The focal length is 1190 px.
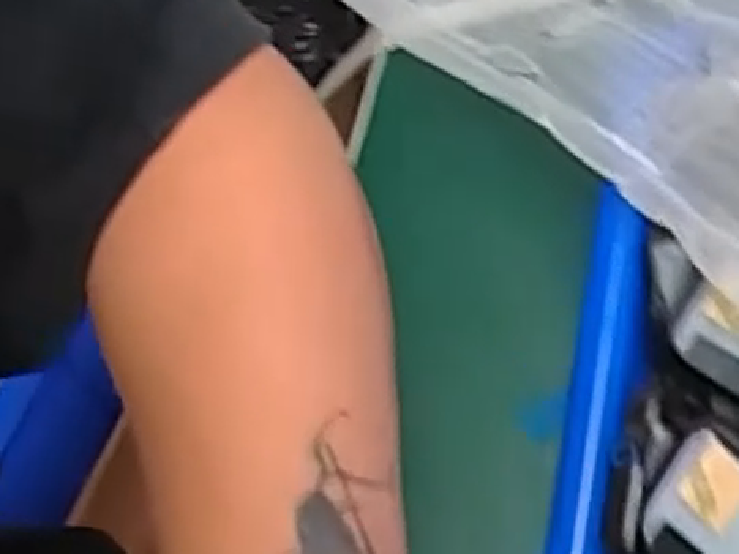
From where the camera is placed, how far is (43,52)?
0.288m

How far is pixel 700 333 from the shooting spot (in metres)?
0.289

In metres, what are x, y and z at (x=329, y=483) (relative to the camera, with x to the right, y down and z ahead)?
(-0.007, 0.039, 0.237)

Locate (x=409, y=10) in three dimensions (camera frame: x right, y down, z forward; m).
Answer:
(0.013, -0.086, 0.377)

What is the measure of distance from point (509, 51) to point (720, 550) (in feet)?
0.505

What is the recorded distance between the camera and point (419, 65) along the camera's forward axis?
0.356 metres

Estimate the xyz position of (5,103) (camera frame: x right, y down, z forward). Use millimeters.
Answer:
(-84, -41, 284)

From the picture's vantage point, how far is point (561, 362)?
31.2 cm

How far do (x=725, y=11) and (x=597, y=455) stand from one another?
13.7cm

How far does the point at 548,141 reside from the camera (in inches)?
12.43

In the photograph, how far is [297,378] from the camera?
10.12 inches

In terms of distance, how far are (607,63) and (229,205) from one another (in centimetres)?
11.7

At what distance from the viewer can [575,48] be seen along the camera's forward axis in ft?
1.102

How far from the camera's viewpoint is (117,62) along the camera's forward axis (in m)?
0.295

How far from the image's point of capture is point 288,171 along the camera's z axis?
11.79 inches

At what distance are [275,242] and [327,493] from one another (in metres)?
0.070
